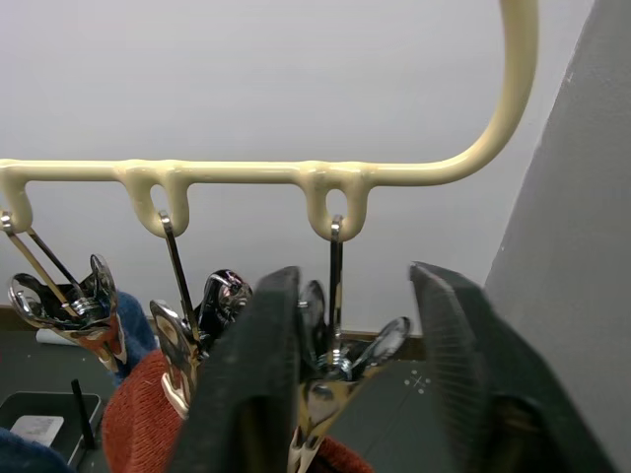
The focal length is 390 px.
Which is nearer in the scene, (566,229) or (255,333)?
(255,333)

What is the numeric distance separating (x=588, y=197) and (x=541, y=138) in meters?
0.151

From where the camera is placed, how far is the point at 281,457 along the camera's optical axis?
0.072 meters

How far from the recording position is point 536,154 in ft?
2.373

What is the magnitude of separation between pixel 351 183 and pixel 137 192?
0.250 feet

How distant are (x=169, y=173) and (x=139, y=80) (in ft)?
2.207

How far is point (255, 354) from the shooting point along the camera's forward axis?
67 mm

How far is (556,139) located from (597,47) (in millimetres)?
149

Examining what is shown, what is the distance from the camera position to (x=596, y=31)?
590 mm

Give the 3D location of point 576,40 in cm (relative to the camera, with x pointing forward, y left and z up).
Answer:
(61.8, -41.8, 31.1)

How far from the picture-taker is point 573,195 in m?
0.646

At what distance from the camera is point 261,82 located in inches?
26.96

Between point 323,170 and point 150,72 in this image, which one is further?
point 150,72

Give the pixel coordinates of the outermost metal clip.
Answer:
(334, 370)

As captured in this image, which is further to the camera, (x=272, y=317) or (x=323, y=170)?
(x=323, y=170)

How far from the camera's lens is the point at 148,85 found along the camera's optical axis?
27.39 inches

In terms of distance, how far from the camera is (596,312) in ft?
1.970

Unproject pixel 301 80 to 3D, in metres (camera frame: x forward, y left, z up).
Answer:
(0.679, 0.028, 0.270)
